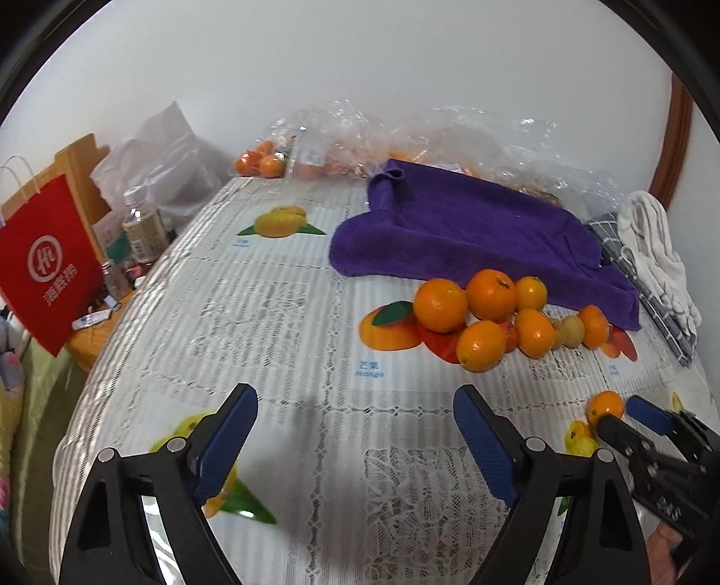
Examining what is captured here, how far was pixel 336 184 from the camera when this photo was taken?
0.34m

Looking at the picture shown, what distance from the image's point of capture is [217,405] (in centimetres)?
13.8

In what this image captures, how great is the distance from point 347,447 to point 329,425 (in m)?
0.02

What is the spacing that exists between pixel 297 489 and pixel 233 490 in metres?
0.03

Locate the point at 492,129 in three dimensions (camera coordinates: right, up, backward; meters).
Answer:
(0.231, 0.308, -0.350)

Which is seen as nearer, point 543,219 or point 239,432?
point 239,432

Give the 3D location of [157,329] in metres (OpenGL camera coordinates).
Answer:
(-0.147, -0.013, -0.167)

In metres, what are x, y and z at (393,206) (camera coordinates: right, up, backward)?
(0.037, 0.101, -0.250)

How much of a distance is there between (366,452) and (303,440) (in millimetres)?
34

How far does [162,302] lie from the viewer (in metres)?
0.18

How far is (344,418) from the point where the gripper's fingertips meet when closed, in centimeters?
2.7

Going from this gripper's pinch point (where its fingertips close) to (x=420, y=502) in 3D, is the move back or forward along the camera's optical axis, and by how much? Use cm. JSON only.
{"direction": "back", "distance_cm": 2.0}

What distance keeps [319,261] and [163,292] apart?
0.14 m

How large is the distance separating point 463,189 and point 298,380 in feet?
1.13

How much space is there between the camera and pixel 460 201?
1.134 ft

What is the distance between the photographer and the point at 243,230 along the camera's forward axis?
0.26 metres

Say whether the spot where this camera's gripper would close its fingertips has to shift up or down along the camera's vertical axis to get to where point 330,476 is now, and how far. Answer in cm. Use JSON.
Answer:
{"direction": "down", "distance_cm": 4.7}

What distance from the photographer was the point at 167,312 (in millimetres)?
179

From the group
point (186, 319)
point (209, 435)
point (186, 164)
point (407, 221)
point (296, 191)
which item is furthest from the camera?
point (186, 164)

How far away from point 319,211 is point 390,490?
272 millimetres

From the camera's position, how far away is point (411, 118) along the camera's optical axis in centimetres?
36.9

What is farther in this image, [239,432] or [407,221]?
[407,221]

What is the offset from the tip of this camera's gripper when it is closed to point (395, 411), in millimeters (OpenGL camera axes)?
(23, -22, -18)

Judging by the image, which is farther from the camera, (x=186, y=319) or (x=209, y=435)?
(x=186, y=319)

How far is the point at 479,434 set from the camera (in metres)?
0.08

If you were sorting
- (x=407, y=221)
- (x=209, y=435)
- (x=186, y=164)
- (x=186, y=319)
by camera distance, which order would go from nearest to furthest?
(x=209, y=435)
(x=186, y=319)
(x=407, y=221)
(x=186, y=164)

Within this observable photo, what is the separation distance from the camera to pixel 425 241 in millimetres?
208
